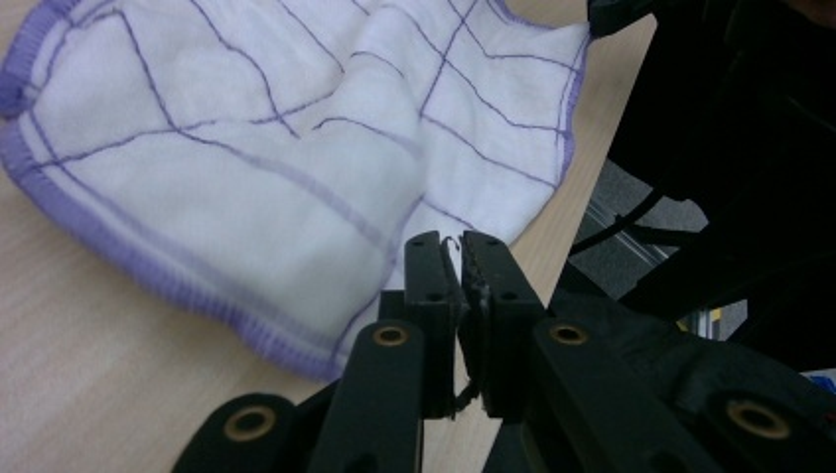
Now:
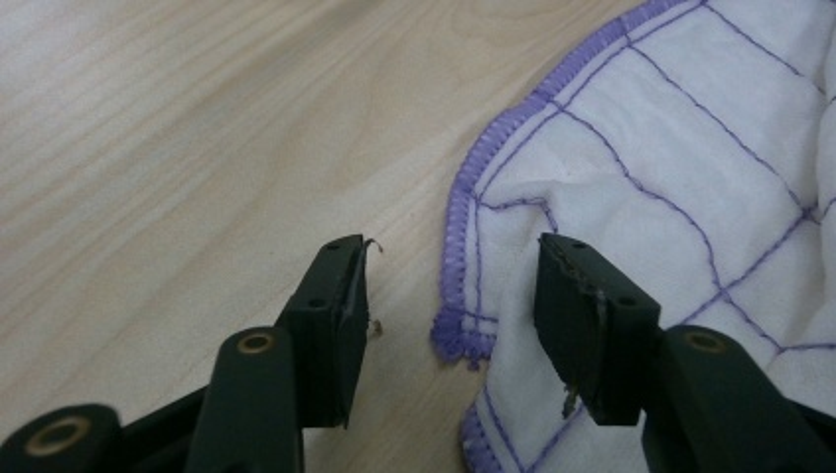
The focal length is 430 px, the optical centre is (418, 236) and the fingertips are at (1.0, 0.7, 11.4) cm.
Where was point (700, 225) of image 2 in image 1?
[262, 68]
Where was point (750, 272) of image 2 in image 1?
[301, 109]
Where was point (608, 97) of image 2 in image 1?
out of view
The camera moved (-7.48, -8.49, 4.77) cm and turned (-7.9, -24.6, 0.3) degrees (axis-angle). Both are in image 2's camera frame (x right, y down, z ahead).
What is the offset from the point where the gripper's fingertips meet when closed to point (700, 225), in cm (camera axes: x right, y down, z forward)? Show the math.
Same point in image 1: (262, 68)
Lens distortion: small
With the camera's turn undone = (262, 68) rotated by (7.9, 24.6, -0.3) degrees = (449, 8)
Parallax in x = 449 − 700 = -251 px
Pixels from centre = 449 − 418 = 31 px
Depth = (focal length × move right − pixels from centre × move ahead) / parallax = (430 × (-7.48) − 31 × 4.77) / (-251) = (-3216.4 − 147.87) / (-251) = -3364.27 / (-251) = 13.4 cm
Right of the camera = (x − centre x) × depth / focal length = (700 − 418) × 13.4 / 430 = 8.8 cm
Down from the camera = (y − centre y) × depth / focal length = (225 − 236) × 13.4 / 430 = -0.3 cm
From the fingertips = (right, down, depth) − fingertips = (8.8, -0.3, 13.4) − (1.0, 0.7, 11.4) = (7.8, -1.0, 2.0) cm
Between the fingers? no
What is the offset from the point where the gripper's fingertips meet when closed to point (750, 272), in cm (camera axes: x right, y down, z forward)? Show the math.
Same point in image 1: (301, 109)
Lens distortion: small
With the camera's turn undone = (301, 109) rotated by (7.9, 24.6, -0.3) degrees = (487, 45)
Parallax in x = 487 − 750 = -263 px
Pixels from centre = 487 − 418 = 69 px
Depth = (focal length × move right − pixels from centre × move ahead) / parallax = (430 × (-7.48) − 69 × 4.77) / (-263) = (-3216.4 − 329.13) / (-263) = -3545.53 / (-263) = 13.5 cm
Right of the camera ≈ 10.6 cm
Down from the camera ≈ 1.1 cm
From the fingertips = (right, down, depth) − fingertips = (10.6, 1.1, 13.5) − (1.0, 0.7, 11.4) = (9.6, 0.4, 2.1) cm
Between the fingers? no
